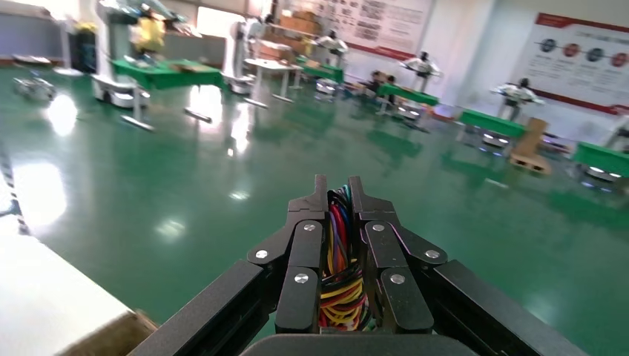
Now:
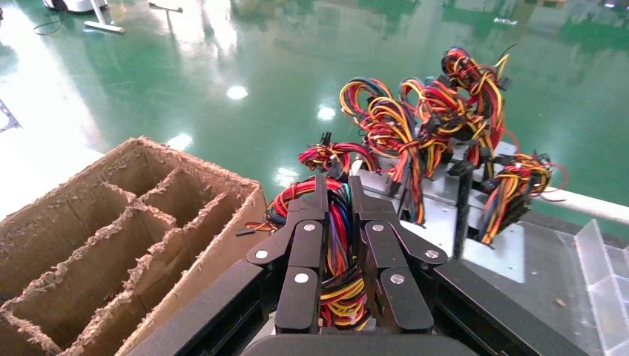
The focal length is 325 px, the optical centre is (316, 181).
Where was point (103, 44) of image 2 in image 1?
[130, 138]
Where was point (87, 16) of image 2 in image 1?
[126, 111]
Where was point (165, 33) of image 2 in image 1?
[190, 138]
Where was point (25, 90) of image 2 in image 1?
[42, 169]
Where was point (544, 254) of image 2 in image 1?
out of view
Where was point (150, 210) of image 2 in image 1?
out of view
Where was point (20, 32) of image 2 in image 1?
[61, 114]
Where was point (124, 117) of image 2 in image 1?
[126, 212]
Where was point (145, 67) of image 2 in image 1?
[161, 166]
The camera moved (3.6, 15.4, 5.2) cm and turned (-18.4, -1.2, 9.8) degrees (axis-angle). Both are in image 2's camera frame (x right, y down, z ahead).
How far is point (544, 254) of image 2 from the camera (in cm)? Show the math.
In image 1: out of view, so can't triangulate
Depth ≈ 53.3 cm
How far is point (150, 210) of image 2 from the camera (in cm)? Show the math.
In image 1: out of view, so can't triangulate
Depth ≈ 45.1 cm
